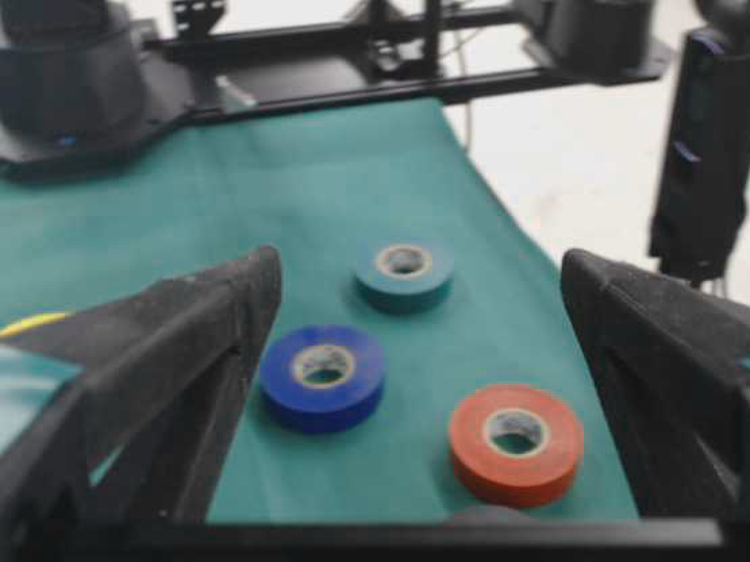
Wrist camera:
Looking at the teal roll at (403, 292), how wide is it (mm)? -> The span of the teal roll at (403, 292) from edge to edge is 67mm.
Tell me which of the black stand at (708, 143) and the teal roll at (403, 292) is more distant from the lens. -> From the camera's viewpoint, the farther of the black stand at (708, 143) and the teal roll at (403, 292) is the teal roll.
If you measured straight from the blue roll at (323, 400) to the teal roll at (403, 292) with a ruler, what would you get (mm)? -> The distance from the blue roll at (323, 400) to the teal roll at (403, 292) is 112mm.
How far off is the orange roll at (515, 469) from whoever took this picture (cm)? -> Looking through the camera, the orange roll at (515, 469) is about 46.2cm away.
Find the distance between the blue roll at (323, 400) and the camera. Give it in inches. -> The distance between the lens and the blue roll at (323, 400) is 19.6in.
